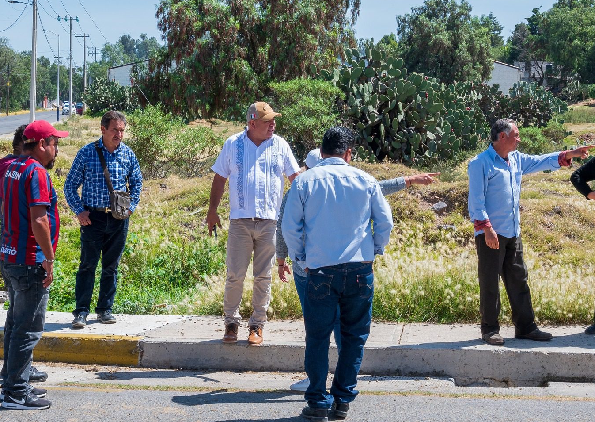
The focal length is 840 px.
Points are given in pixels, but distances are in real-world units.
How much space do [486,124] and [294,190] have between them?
57.7 feet

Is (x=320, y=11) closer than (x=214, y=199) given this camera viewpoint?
No

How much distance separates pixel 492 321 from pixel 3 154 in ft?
72.9

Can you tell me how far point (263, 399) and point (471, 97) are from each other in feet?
69.9

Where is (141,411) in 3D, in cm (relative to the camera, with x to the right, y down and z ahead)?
(-100, 129, 556)

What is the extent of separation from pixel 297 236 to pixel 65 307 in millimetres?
4376

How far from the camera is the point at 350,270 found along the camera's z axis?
516cm

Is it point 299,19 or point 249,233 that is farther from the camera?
point 299,19

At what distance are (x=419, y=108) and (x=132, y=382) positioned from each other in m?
13.1

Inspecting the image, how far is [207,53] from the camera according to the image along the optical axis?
30.2 meters

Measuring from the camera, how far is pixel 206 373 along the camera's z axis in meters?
6.77

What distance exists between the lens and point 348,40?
119 ft

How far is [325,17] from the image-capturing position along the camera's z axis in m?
34.1

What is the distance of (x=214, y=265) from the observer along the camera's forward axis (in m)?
10.3

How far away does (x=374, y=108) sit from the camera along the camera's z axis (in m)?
18.2

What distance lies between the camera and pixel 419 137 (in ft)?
58.5

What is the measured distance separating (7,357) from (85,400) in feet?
1.93

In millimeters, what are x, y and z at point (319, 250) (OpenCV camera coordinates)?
(133, 238, 5153)

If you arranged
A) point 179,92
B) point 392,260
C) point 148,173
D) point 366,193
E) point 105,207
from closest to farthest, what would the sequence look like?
point 366,193
point 105,207
point 392,260
point 148,173
point 179,92

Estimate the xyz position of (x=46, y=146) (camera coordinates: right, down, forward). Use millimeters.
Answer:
(-1686, -437, 5791)

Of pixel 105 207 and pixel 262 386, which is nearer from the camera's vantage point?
pixel 262 386

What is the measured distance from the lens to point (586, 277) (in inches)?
344

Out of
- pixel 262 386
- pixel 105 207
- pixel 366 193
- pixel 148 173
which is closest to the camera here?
pixel 366 193
